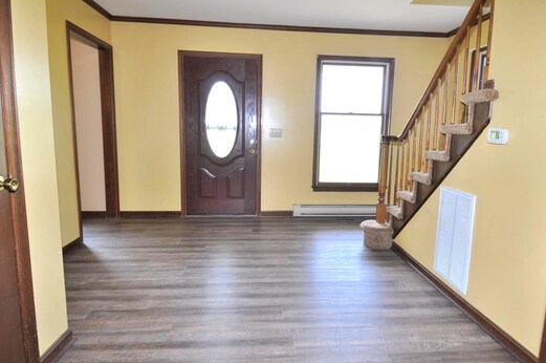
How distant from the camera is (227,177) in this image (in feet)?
16.1

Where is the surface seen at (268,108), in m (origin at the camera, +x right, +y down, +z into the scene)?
(-0.05, -0.97, 4.74)

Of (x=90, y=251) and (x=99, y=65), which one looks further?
(x=99, y=65)

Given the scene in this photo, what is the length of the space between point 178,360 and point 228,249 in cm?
176

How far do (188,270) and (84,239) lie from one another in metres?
1.54

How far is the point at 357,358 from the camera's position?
6.42 ft

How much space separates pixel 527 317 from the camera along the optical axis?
1.88m

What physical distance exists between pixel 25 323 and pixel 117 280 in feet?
4.07

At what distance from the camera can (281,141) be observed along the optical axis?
4.84m

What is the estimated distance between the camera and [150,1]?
386 centimetres

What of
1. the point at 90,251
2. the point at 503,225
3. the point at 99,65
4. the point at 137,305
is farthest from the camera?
the point at 99,65

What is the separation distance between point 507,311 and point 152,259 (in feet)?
9.40

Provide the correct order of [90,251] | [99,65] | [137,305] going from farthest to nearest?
1. [99,65]
2. [90,251]
3. [137,305]

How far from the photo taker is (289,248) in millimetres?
3734

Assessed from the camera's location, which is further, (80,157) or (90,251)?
(80,157)

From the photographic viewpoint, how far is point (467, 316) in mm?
2366

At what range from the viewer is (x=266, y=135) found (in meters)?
4.81

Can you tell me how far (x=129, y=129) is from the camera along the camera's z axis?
471 centimetres

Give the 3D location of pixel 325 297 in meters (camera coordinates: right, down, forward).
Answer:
(0.40, 0.87, 2.66)

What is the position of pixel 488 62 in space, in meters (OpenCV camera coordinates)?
(1.41, -0.78, 2.24)

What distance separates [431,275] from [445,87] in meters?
1.52

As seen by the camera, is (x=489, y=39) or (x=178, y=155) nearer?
(x=489, y=39)

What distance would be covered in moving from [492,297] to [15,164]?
2.68 m
